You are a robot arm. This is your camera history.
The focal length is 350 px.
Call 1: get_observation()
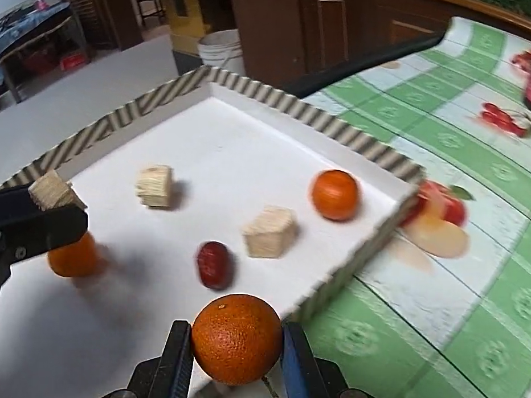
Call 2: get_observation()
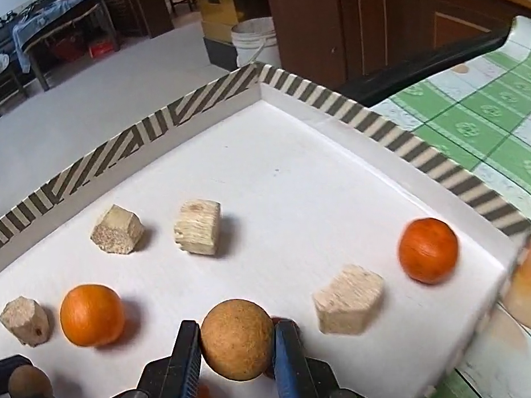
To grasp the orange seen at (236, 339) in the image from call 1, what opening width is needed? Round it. Around 3 cm.
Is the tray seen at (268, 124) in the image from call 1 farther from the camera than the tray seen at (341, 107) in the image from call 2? Yes.
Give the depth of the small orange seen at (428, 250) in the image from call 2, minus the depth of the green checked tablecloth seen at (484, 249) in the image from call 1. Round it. -4 cm.
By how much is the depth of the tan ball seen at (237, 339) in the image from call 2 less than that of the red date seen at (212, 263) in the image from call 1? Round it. 8 cm.
